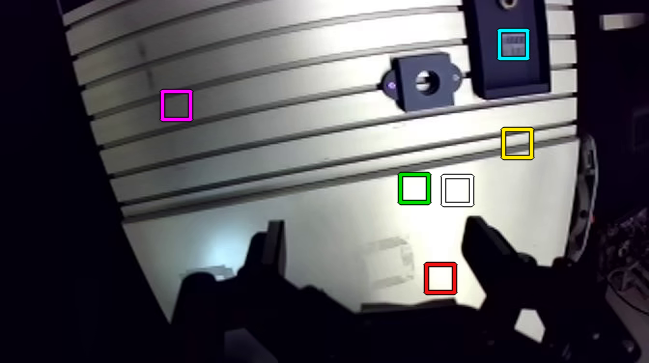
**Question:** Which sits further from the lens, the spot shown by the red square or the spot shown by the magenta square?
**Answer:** spot shown by the red square

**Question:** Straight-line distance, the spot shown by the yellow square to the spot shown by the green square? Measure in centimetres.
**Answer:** 19

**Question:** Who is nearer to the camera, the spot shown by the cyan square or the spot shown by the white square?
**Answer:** spot shown by the cyan square

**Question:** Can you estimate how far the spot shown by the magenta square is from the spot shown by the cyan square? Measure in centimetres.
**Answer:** 51

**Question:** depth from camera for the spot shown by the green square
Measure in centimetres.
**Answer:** 55

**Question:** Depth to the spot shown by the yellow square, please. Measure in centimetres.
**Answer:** 54

